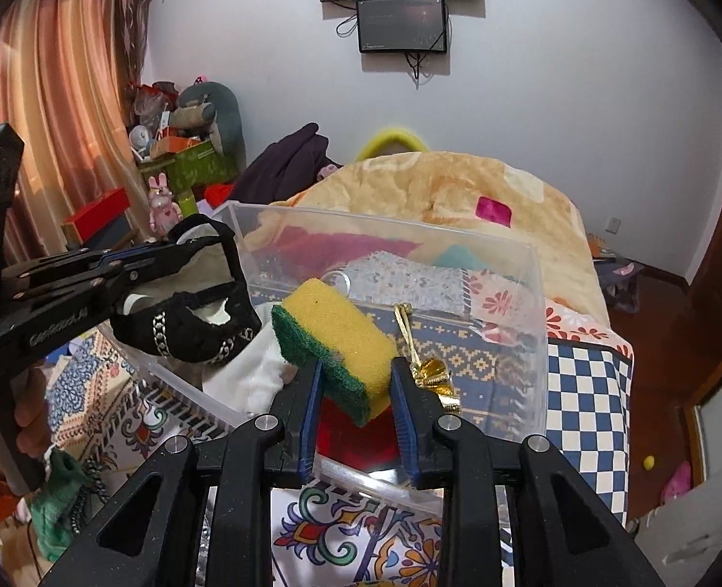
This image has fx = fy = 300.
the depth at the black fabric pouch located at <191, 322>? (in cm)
It's about 14.0 centimeters away.
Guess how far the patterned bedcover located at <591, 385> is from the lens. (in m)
Approximately 0.165 meters.
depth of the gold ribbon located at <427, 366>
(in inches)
I'd say 6.1 inches.
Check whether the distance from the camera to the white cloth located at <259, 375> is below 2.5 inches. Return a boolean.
false
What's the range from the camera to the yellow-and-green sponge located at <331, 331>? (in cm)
Around 12.3 centimeters.
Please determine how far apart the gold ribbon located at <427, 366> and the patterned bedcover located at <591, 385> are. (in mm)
Looks like 139 millimeters.
